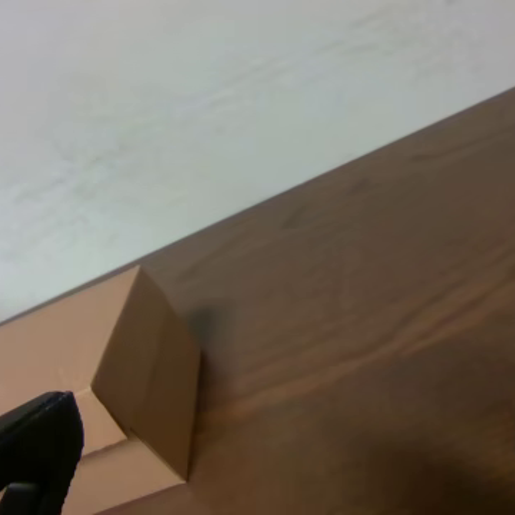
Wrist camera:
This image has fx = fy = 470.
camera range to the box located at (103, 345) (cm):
28.5
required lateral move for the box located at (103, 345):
left
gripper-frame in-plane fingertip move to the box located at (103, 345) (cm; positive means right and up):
(-12.1, -9.8)
